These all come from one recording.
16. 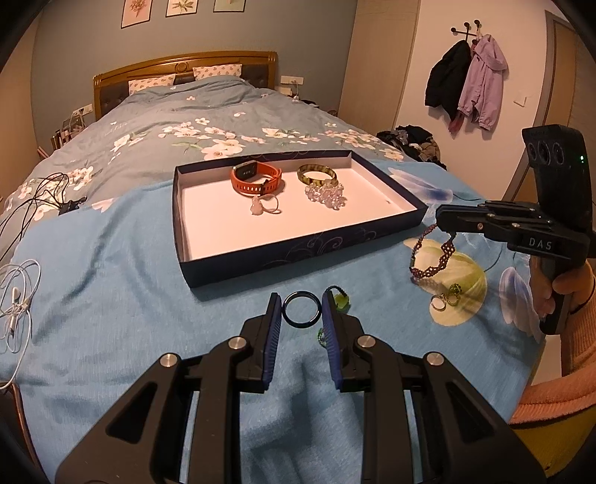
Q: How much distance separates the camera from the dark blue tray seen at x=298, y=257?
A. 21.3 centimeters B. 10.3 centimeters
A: A.
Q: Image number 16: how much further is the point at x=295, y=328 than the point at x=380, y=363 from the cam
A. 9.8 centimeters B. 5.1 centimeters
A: A.
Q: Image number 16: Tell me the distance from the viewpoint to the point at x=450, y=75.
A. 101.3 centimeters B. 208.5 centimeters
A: A.
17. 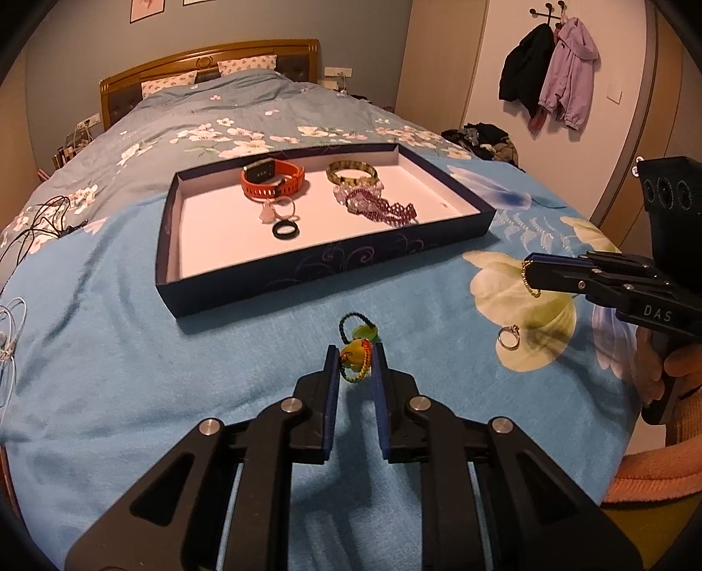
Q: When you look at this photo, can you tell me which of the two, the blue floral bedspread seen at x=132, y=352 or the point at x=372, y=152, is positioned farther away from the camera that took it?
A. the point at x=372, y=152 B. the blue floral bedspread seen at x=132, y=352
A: A.
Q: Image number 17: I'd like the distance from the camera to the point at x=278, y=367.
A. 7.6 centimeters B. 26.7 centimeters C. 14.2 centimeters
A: C.
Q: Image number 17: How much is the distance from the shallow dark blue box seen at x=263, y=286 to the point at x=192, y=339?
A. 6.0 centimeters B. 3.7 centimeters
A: A.
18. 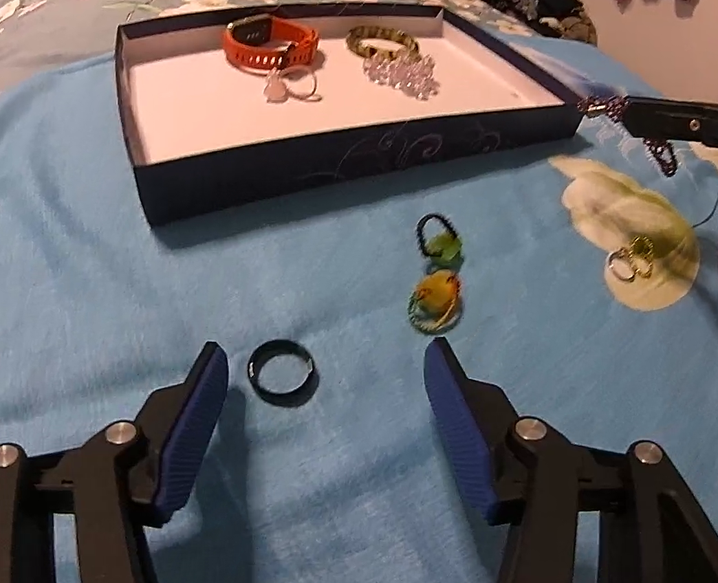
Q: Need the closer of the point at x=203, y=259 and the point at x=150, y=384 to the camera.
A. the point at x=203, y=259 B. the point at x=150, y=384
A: B.
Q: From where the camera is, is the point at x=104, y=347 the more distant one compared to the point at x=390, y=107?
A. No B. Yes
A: A.
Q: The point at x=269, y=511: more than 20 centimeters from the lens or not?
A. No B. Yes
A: A.
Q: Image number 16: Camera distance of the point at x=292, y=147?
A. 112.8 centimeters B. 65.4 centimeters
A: B.
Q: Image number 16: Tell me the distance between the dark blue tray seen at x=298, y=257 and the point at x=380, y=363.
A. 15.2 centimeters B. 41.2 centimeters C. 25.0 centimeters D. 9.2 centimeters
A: A.
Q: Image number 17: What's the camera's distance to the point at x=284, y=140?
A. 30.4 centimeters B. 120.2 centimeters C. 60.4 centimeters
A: C.
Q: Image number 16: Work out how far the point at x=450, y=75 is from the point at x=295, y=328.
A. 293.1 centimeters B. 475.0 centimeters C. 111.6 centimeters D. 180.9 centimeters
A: D.
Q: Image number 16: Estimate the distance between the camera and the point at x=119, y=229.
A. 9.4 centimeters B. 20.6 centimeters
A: B.
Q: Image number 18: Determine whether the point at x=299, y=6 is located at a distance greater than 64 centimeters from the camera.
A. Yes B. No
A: B.
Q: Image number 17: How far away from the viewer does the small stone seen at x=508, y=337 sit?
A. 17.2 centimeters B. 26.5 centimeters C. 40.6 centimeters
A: A.
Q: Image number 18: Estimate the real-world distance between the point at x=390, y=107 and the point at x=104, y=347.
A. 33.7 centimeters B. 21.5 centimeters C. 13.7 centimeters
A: B.
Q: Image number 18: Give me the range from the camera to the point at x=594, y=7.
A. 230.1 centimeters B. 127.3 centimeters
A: B.
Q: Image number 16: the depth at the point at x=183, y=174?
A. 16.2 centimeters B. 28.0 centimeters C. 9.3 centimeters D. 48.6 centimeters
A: B.
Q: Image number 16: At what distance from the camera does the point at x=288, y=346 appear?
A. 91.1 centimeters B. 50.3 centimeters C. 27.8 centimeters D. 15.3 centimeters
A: D.
